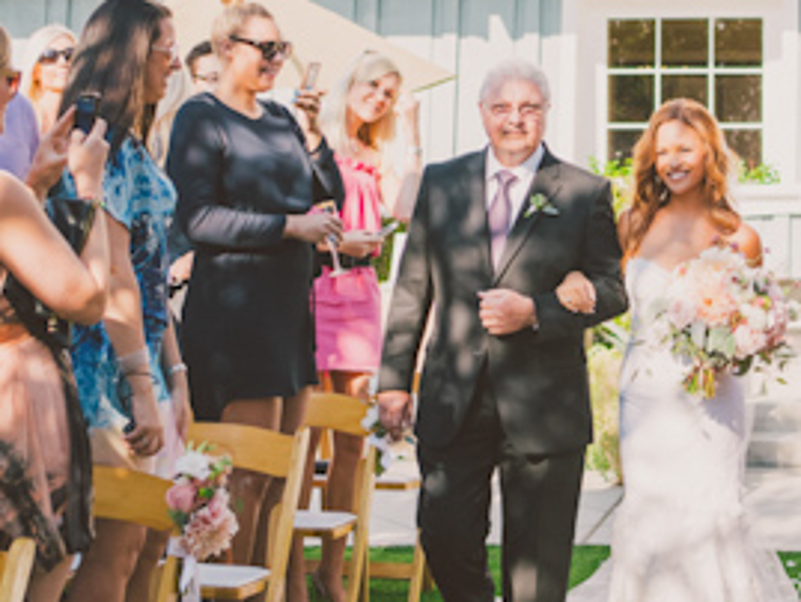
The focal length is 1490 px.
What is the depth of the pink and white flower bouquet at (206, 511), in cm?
377.0
